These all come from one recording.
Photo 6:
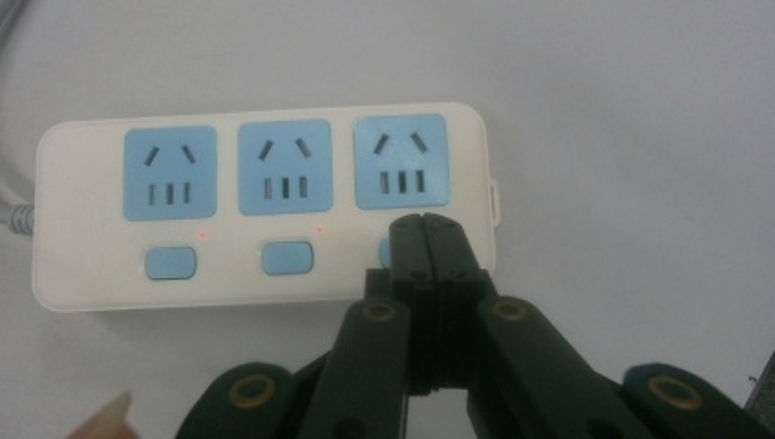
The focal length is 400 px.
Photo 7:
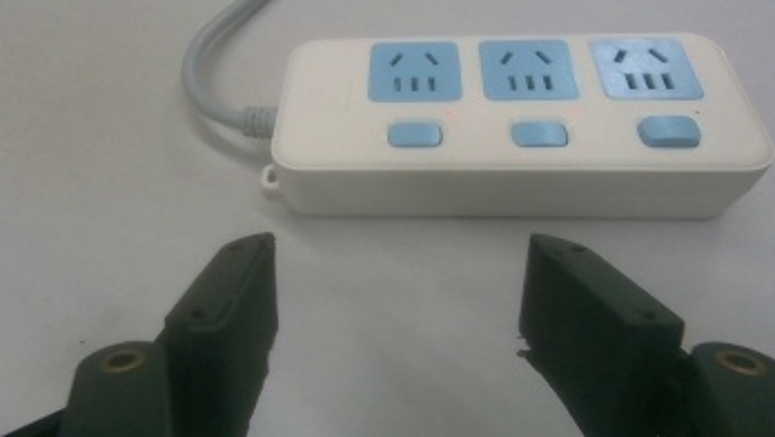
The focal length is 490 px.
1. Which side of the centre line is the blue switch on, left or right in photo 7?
right
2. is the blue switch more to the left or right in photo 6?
left
